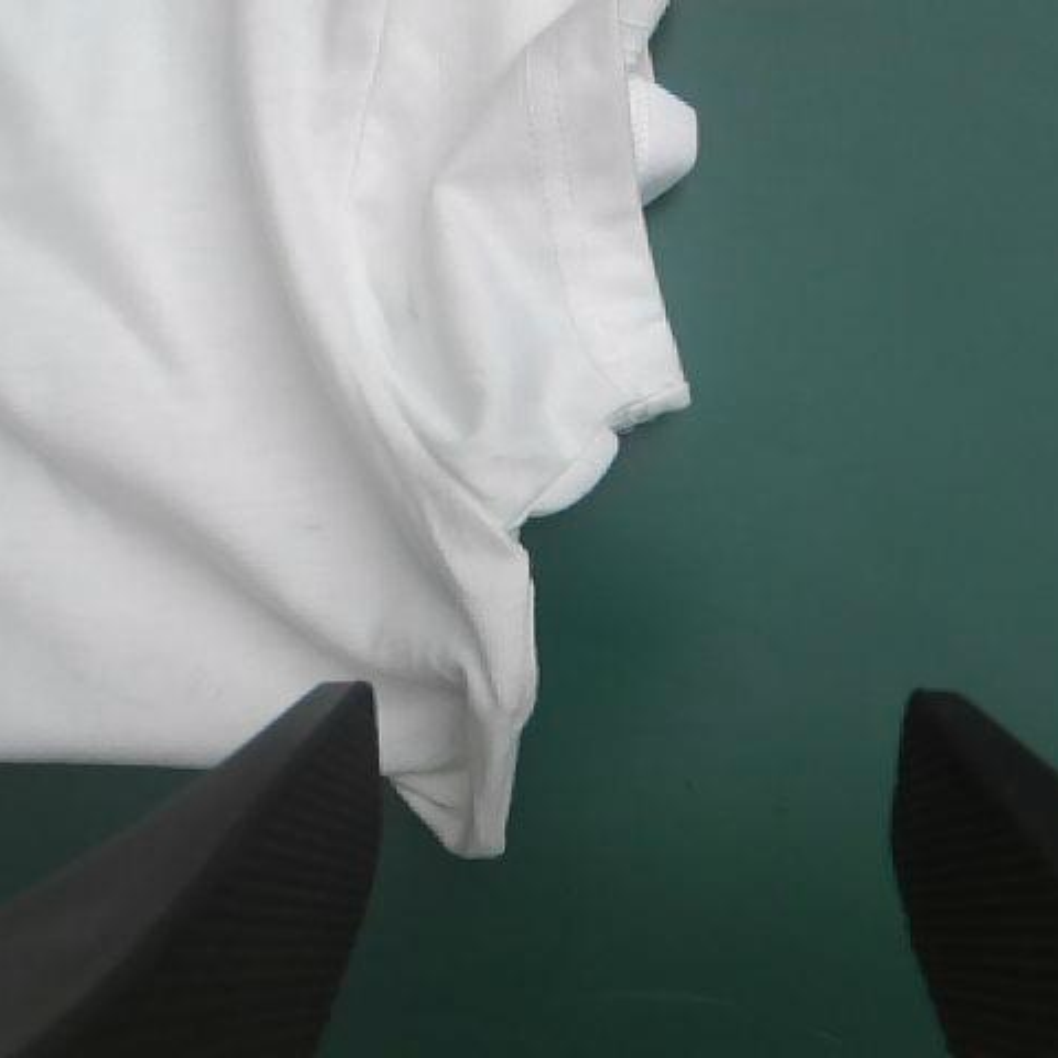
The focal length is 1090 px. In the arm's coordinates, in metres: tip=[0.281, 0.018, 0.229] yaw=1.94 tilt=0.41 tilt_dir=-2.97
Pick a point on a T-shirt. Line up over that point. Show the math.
T-shirt: at (294, 309)
Going straight down, the gripper lands at: (576, 632)
Error right in the picture ≈ -0.069 m
Error up in the picture ≈ 0.076 m
Picture right, in the arm's axes = (cos(yaw), sin(yaw)) = (cos(1.94), sin(1.94)) = (-0.361, 0.933)
Picture up, in the arm's axes = (-sin(yaw), cos(yaw)) = (-0.933, -0.361)
Move = error right × picture right + error up × picture up = -0.069 × (-0.361, 0.933) + 0.076 × (-0.933, -0.361) = (-0.046, -0.092) m
New position = tip + move = (0.281, 0.018) + (-0.046, -0.092) = (0.235, -0.074) m
Length of the move = √((-0.046)² + (-0.092)²) = 0.103 m
Lined up before moving (within 0.02 m)? 0.103 ≥ 0.02, so no
